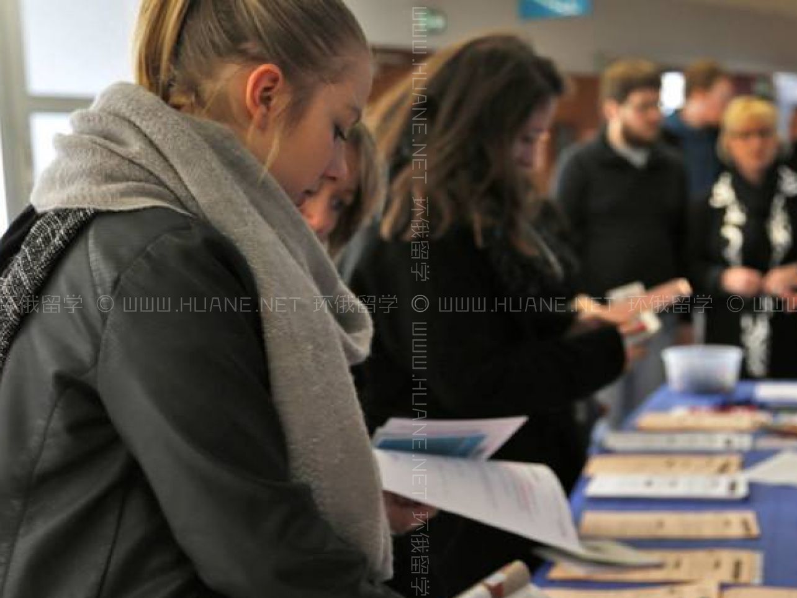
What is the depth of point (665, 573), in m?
1.921
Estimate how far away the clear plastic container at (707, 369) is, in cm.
345.1
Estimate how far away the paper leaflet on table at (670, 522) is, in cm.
217.4
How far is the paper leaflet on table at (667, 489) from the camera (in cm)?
243.4
